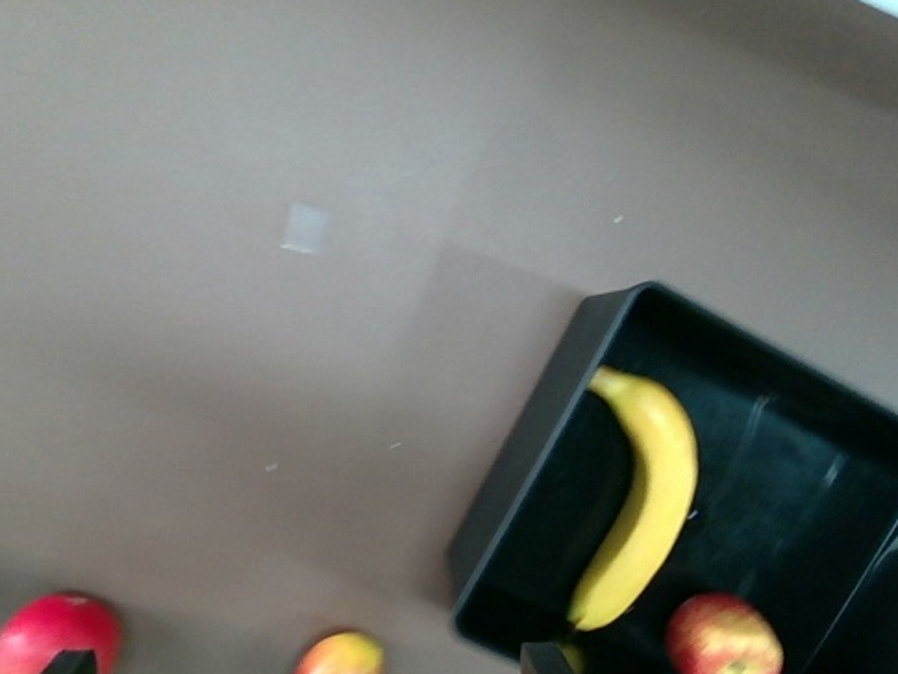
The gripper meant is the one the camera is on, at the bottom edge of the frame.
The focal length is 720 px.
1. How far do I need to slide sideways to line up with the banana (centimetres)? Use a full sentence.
Compared with the fingertips, the banana sits off to the side by 21.0 centimeters to the right.
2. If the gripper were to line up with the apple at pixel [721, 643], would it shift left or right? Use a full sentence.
The apple at pixel [721, 643] is positioned to the gripper's right.
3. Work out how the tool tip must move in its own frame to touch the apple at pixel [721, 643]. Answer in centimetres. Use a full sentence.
Move the gripper 25.6 centimeters to the right, 13.7 centimeters down and 31.0 centimeters forward.
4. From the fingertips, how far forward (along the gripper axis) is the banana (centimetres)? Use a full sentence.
The axial distance from the jaws to the banana is 32.2 centimeters.
